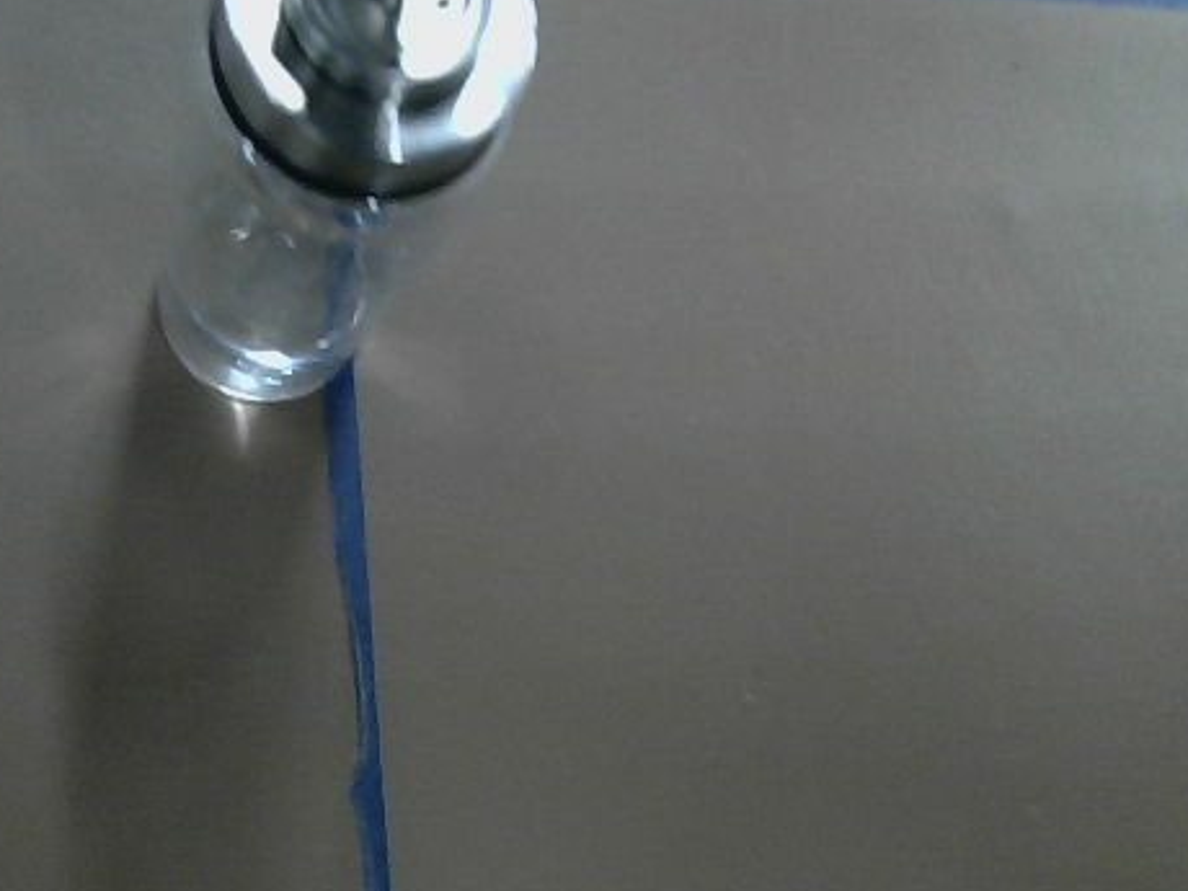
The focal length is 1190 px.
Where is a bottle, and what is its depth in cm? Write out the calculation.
Position in the image: (373, 27)
Edges: (212, 68), (504, 126)
Size in pixels = sqrt((504 - 212)^2 + (126 - 68)^2) = 298 px
Real size ≈ 4.8 cm
Distance from the camera = focal length * real size / size in pixels = 1190 * 4.8 / 298 = 19.2 cm
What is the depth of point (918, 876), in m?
0.37
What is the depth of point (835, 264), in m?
0.40
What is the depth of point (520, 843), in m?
0.34
